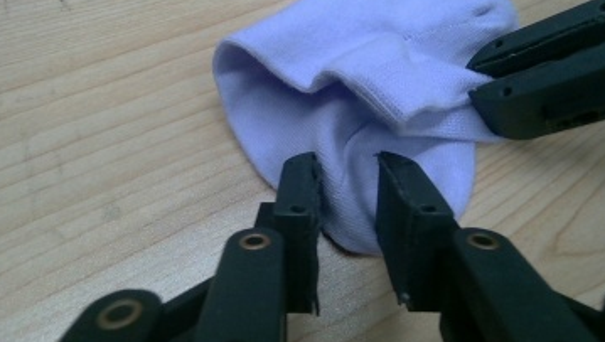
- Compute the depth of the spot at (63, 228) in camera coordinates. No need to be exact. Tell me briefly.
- The camera is separated from the spot at (63, 228) by 11 cm.
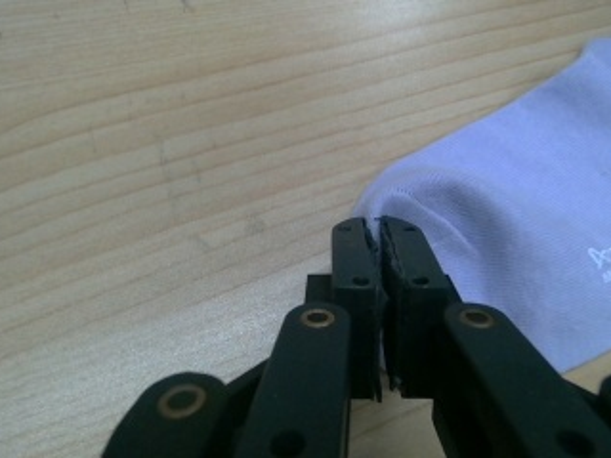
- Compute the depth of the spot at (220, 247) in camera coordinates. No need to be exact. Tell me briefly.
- The camera is separated from the spot at (220, 247) by 12 cm.
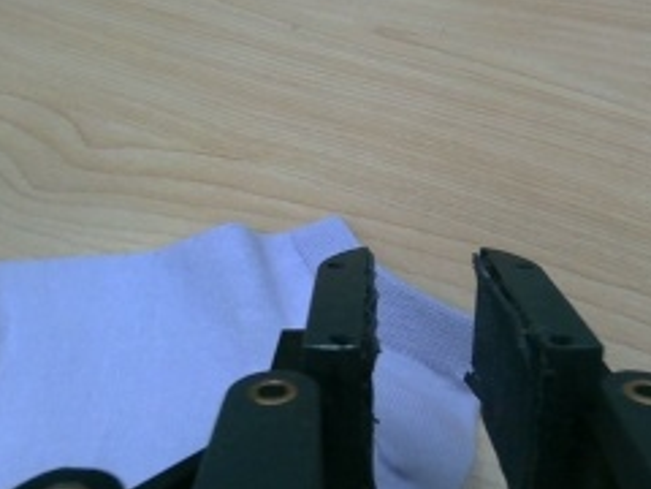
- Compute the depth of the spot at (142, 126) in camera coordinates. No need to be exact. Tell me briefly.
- The camera is separated from the spot at (142, 126) by 23 cm.
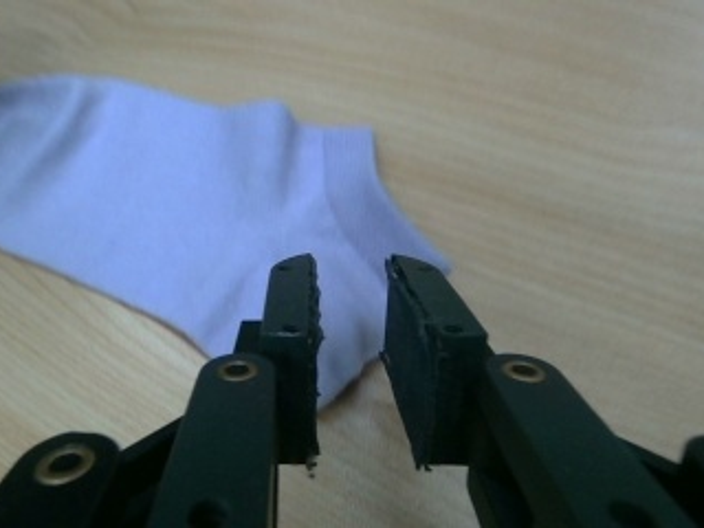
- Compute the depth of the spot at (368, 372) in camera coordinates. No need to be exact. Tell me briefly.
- The camera is separated from the spot at (368, 372) by 13 cm.
